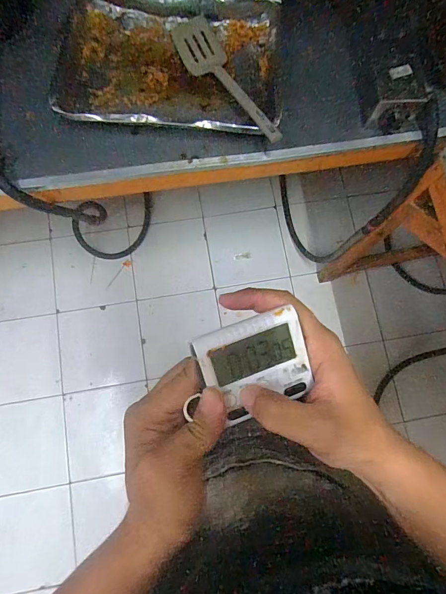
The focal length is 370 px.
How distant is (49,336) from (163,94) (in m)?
1.02

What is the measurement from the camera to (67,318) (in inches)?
53.77

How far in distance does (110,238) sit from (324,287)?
851 mm

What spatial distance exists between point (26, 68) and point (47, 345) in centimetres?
99.2

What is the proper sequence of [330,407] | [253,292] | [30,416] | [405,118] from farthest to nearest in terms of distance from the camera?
[30,416] → [405,118] → [253,292] → [330,407]

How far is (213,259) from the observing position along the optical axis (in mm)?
1437

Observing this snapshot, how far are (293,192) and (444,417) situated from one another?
38.29 inches

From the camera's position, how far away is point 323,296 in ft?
4.68

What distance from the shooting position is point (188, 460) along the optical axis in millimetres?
218

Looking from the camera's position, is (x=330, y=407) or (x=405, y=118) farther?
(x=405, y=118)

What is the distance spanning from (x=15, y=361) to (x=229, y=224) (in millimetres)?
960

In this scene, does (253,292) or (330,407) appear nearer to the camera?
(330,407)

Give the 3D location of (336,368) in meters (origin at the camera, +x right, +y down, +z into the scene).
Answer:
(0.073, 0.046, 0.233)

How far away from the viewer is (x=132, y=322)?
1386 millimetres

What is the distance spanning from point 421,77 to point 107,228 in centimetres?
111.9

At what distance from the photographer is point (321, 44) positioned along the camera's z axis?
25.71 inches

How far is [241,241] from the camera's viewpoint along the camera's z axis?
4.761ft

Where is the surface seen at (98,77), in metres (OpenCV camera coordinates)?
(-0.226, -0.398, 0.662)

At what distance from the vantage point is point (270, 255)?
4.768ft

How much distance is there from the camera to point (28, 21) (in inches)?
23.64

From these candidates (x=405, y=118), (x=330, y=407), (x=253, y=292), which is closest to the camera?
(x=330, y=407)

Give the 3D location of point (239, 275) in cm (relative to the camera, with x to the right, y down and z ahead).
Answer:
(6.4, -8.2, 141.6)

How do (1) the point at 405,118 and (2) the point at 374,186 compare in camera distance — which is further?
(2) the point at 374,186
